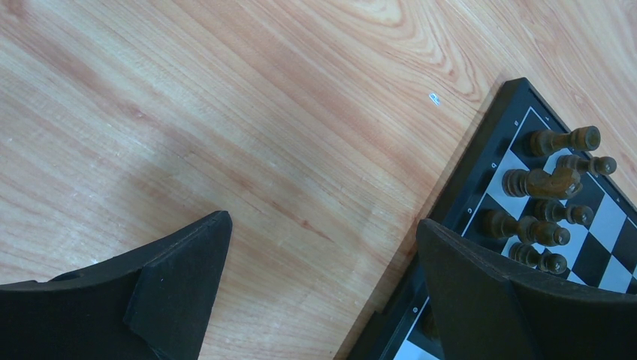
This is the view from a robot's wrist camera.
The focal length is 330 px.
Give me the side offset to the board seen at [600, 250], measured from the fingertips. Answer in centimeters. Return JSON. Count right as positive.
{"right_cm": 19.7}
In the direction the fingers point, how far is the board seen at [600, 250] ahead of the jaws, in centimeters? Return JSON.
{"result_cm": 3.2}
